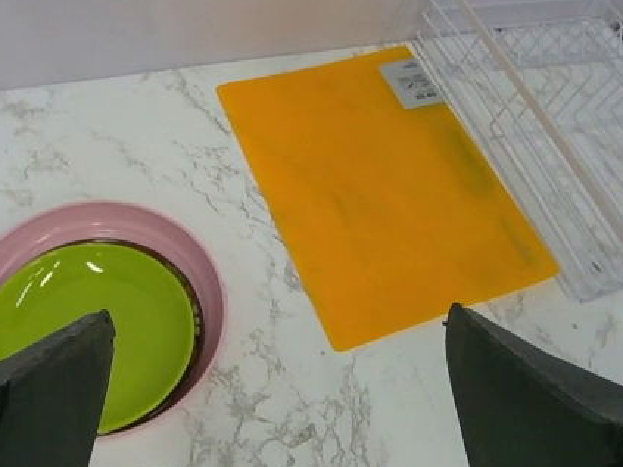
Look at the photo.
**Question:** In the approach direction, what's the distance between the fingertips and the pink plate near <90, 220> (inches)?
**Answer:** 9.9

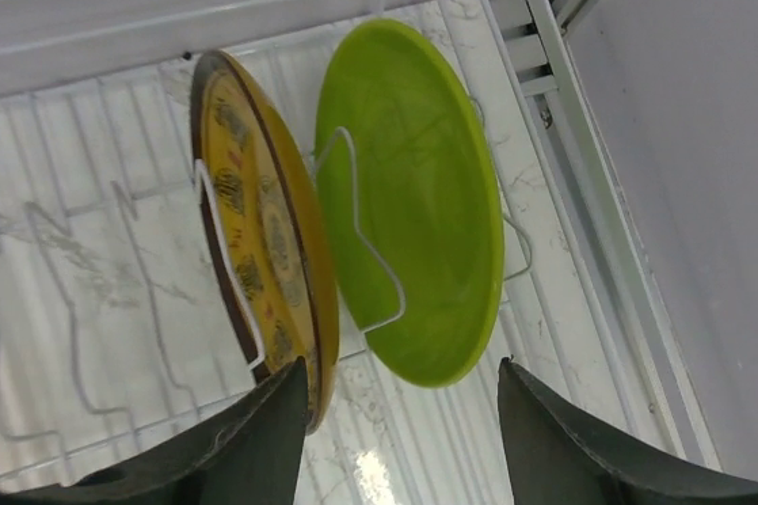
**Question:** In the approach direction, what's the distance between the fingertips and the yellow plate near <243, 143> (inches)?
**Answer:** 4.2

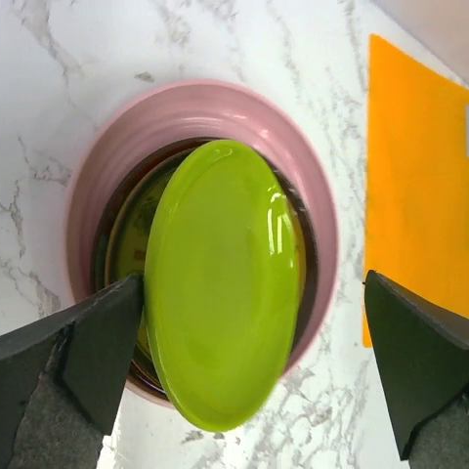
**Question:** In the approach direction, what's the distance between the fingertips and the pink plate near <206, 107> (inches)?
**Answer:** 5.3

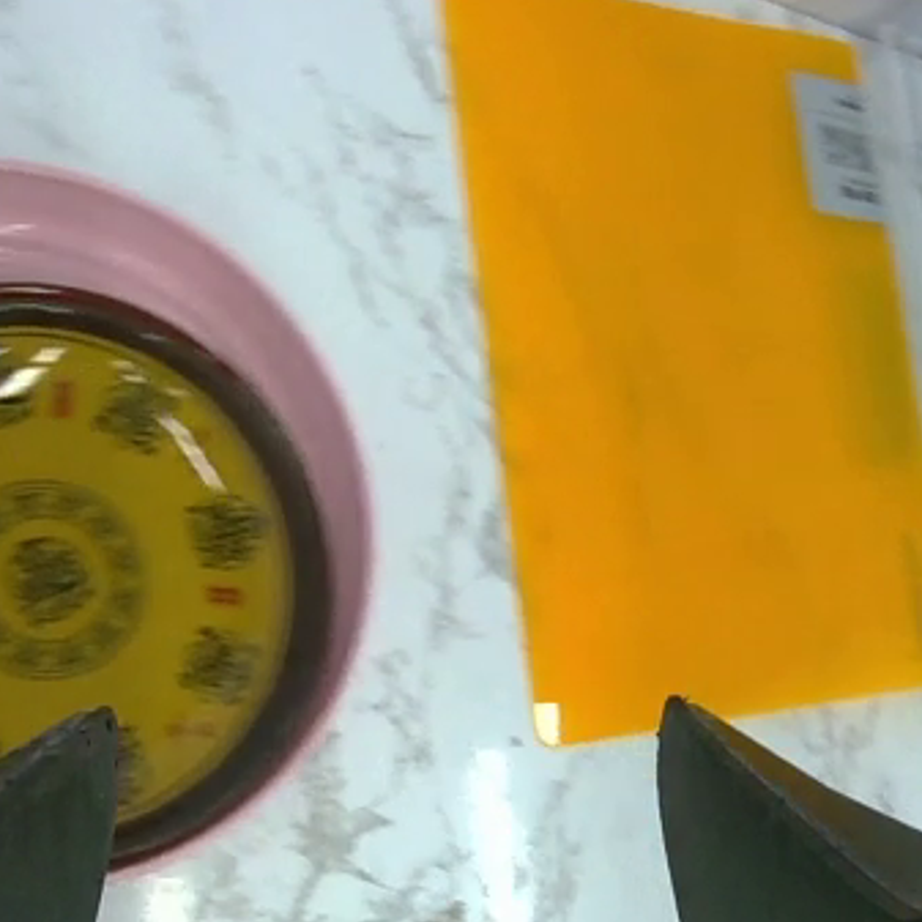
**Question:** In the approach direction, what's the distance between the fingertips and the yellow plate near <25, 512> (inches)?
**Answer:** 4.9

